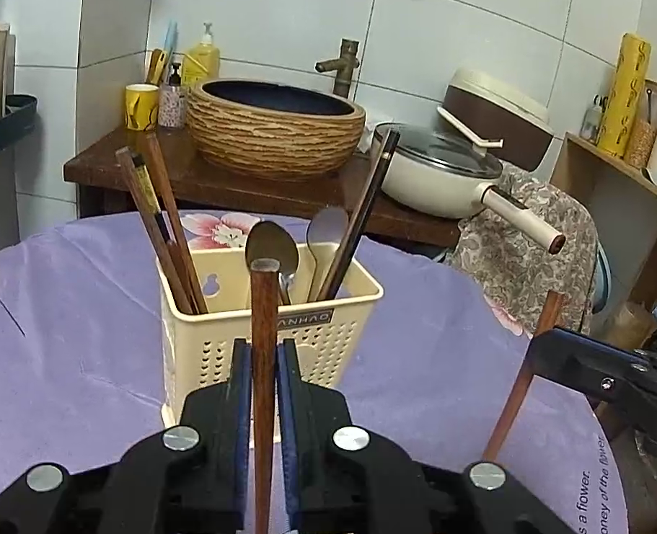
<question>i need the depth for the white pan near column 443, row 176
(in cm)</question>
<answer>77.3</answer>
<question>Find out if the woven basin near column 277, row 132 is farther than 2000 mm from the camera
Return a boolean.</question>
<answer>False</answer>
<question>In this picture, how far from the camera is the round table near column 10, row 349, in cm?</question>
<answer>33.6</answer>
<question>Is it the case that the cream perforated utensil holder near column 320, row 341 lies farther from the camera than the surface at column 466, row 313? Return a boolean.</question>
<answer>False</answer>
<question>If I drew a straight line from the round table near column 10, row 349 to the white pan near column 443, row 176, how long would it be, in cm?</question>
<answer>71.2</answer>
